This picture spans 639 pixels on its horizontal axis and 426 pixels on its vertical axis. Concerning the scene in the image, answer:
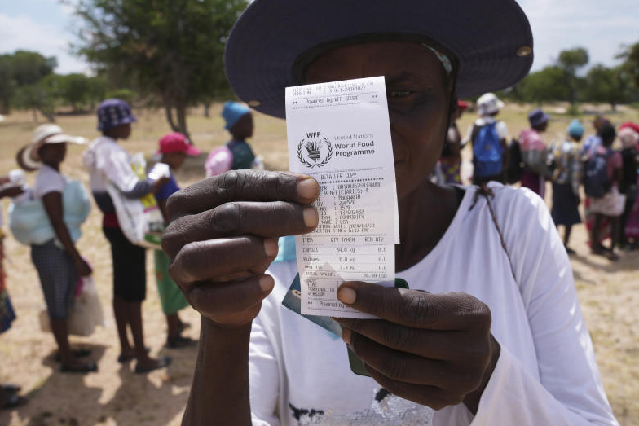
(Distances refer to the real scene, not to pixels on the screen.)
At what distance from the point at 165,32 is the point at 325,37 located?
1802 centimetres

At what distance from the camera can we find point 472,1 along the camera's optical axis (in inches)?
55.5

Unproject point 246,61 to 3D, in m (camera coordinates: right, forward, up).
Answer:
(-0.27, 1.70, 0.57)

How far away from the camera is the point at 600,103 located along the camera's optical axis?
6662cm

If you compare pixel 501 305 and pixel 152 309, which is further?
pixel 152 309

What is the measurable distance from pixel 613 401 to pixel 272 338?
375 centimetres

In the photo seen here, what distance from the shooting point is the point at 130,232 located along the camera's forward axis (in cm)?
406

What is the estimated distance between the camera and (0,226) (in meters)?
3.89

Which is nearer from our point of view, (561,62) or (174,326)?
(174,326)

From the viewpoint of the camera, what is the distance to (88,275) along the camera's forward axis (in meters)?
4.52

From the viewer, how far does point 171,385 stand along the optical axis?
14.1 feet

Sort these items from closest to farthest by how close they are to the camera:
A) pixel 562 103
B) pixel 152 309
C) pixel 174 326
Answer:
1. pixel 174 326
2. pixel 152 309
3. pixel 562 103

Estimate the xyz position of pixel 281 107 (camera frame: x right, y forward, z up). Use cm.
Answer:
(-17, 207, 49)

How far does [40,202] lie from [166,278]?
1359mm

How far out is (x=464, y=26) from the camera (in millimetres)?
1535

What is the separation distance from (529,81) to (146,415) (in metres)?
76.3

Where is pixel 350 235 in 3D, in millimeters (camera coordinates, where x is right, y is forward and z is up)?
(61, 909, -45)

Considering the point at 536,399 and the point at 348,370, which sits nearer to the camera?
the point at 536,399

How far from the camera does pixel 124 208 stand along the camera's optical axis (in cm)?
404

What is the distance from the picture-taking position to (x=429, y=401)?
0.95 meters

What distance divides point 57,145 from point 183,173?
11188 mm

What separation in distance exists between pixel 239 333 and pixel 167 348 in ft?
14.2

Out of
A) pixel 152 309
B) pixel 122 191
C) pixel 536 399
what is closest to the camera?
pixel 536 399
